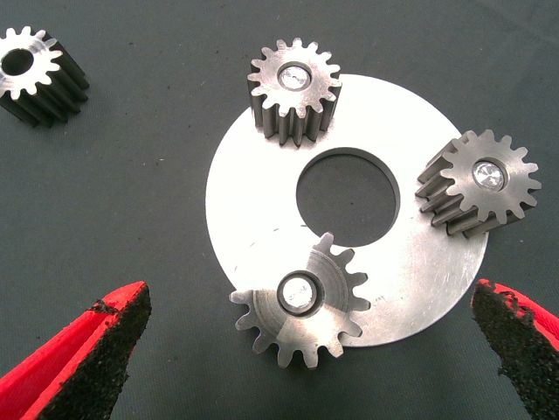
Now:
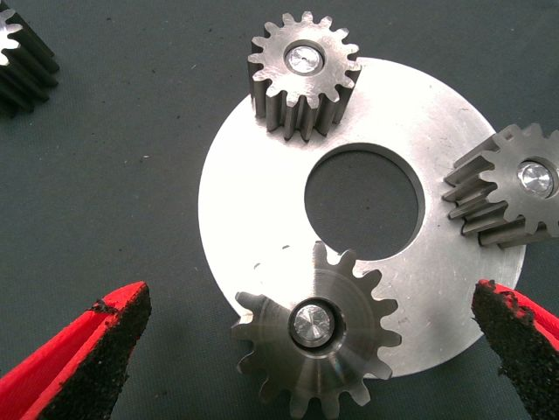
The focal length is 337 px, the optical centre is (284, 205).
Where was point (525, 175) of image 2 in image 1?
[479, 172]
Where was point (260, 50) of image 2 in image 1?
[258, 70]
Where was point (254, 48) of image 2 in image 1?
[253, 68]
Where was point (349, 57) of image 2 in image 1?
[332, 75]
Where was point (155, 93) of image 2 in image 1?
[169, 105]
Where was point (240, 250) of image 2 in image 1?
[241, 238]
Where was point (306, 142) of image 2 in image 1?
[298, 146]
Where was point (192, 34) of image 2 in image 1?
[201, 55]
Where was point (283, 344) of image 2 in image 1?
[273, 307]
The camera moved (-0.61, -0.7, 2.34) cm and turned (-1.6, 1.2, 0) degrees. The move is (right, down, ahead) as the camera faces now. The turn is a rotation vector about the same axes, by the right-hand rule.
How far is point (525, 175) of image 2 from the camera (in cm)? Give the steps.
In image 1: (479, 172)
Lens distortion: small
Corrected for the turn = (479, 172) rotated by (1.6, -1.2, 0) degrees = (470, 163)
Parallax in x = 470 - 525 = -55 px
Pixels from centre = 470 - 284 = 186 px
Depth = (focal length × move right - pixels from centre × move ahead) / parallax = (337 × (-0.61) - 186 × 2.34) / (-55) = (-205.57 - 435.24) / (-55) = -640.81 / (-55) = 11.7 cm
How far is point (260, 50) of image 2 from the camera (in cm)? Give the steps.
In image 1: (258, 70)
Lens distortion: small
Corrected for the turn = (258, 70) rotated by (1.6, -1.2, 0) degrees = (251, 59)
Parallax in x = 251 - 260 = -9 px, too small to triangulate
Depth by eye ≈ 12.4 cm
